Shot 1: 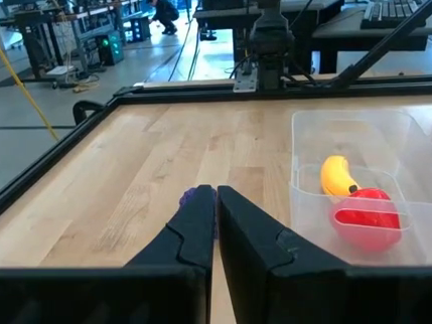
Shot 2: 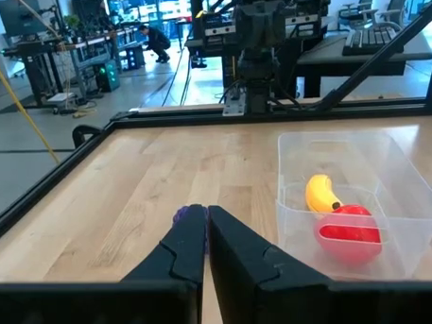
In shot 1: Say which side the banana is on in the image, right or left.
Right.
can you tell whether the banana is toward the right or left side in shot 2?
Right.
